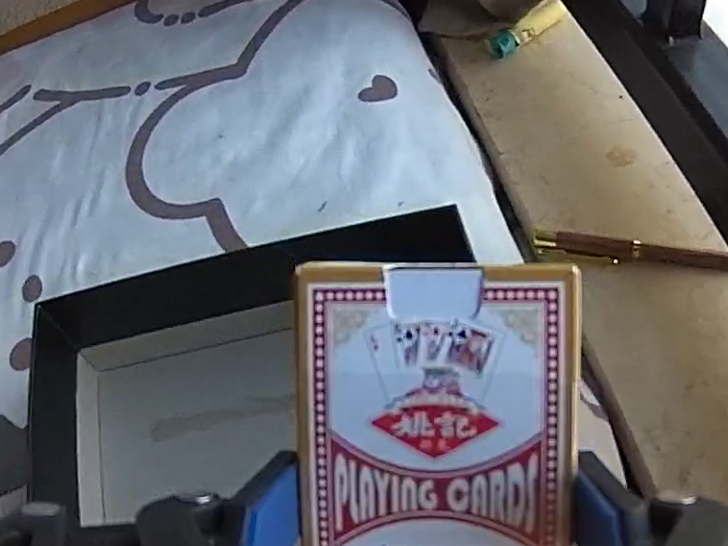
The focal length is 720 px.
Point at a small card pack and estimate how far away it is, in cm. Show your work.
Position in the image: (434, 376)
Edge pixels: (301, 460), (573, 460)
Size in pixels = 573 − 301 = 272 px
True size ≈ 5.1 cm
Depth = focal length × true size / size in pixels = 720 × 5.1 / 272 = 13.5 cm
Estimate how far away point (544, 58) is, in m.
0.52
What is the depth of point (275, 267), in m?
0.31
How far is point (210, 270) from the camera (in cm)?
30.0
